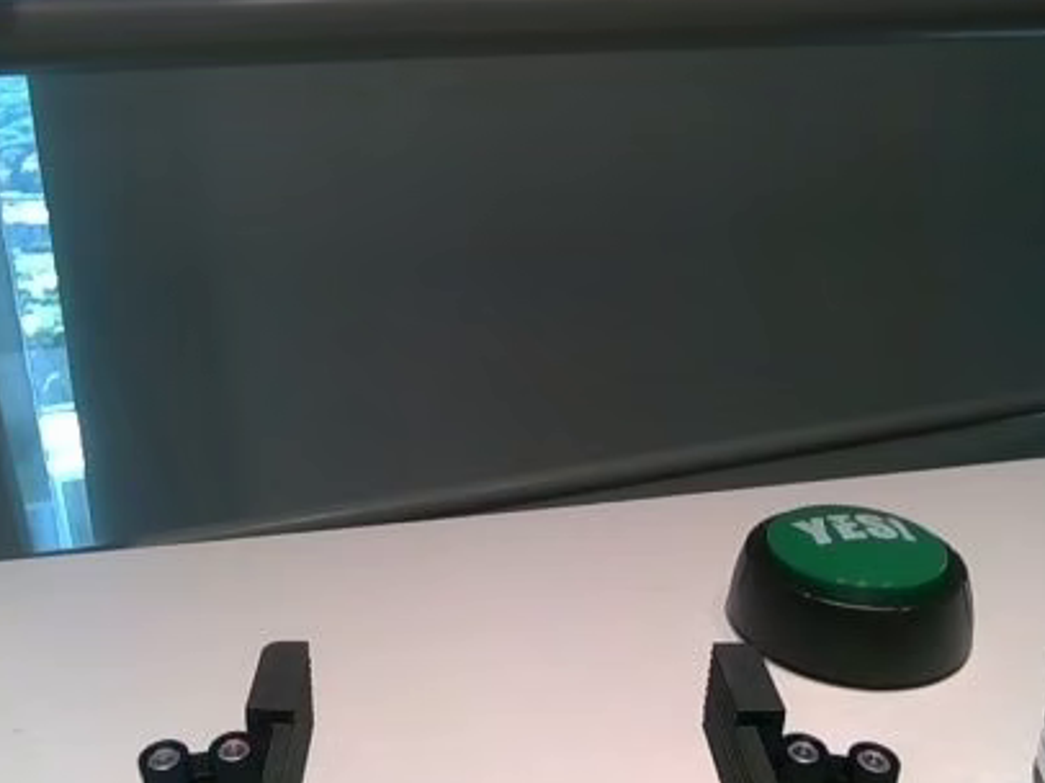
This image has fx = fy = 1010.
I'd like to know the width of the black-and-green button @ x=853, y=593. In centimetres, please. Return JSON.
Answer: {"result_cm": 8.0}
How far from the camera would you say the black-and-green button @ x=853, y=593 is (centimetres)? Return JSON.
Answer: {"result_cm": 33.5}
